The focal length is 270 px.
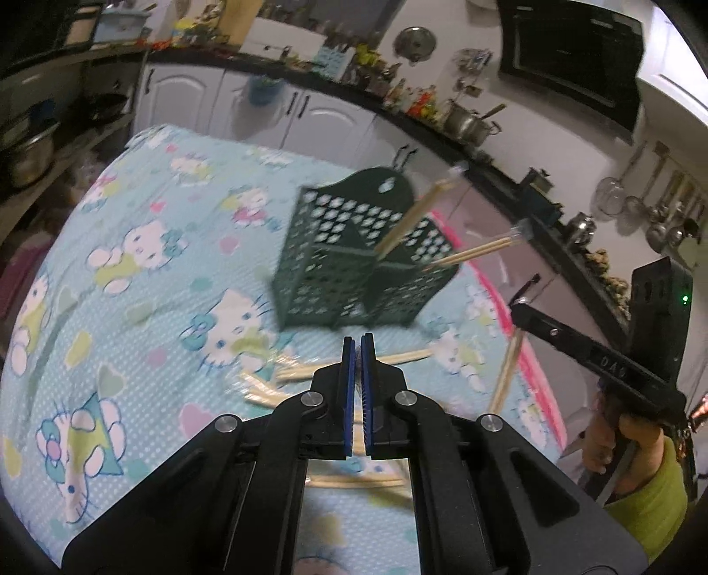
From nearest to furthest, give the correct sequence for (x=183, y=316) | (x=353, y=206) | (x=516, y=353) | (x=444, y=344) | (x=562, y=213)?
(x=516, y=353) < (x=183, y=316) < (x=353, y=206) < (x=444, y=344) < (x=562, y=213)

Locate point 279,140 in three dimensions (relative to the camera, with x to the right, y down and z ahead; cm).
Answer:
(-38.1, -72.9, 124.2)

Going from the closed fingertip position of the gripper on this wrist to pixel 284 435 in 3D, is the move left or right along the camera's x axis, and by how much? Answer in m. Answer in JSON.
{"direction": "left", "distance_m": 0.018}

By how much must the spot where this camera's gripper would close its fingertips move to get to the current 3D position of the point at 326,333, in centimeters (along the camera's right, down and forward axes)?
(-2.8, 2.0, 15.6)

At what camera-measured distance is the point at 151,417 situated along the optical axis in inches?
5.67

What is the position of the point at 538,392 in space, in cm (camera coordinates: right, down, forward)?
(32.4, 19.4, 36.9)

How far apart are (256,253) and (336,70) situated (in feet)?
5.77

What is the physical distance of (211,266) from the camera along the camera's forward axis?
277 millimetres

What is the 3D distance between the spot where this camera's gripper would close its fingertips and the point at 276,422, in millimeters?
67

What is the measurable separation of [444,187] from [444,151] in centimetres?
82.9

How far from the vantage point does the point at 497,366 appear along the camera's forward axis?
372mm

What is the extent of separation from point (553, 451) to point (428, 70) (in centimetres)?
223.7

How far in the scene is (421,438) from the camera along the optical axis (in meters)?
0.06

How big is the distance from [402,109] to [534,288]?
1.55m

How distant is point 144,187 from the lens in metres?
0.31

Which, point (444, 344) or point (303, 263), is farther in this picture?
point (444, 344)

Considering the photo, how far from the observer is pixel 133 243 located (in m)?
0.24

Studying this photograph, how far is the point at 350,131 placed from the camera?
51.32 inches

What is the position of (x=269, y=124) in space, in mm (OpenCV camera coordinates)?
(-420, -786, 1158)

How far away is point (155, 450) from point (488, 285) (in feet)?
2.01

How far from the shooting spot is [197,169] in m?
0.40

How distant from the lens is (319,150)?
134.8cm

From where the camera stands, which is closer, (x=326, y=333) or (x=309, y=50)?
(x=326, y=333)

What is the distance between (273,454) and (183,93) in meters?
1.46

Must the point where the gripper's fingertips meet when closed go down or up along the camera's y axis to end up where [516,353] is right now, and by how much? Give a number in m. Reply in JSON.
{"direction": "down", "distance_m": 0.022}

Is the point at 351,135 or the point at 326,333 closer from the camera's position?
the point at 326,333

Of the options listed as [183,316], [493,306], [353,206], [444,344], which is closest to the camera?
[183,316]
